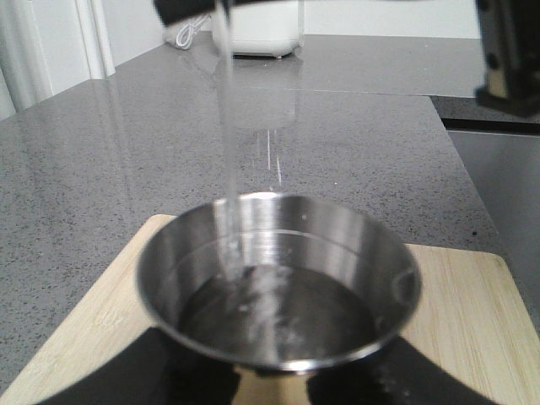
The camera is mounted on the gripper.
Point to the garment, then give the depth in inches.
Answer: I don't see any garment in this image.
Is the camera more than 20 inches away from the white appliance? (yes/no)
Answer: Yes
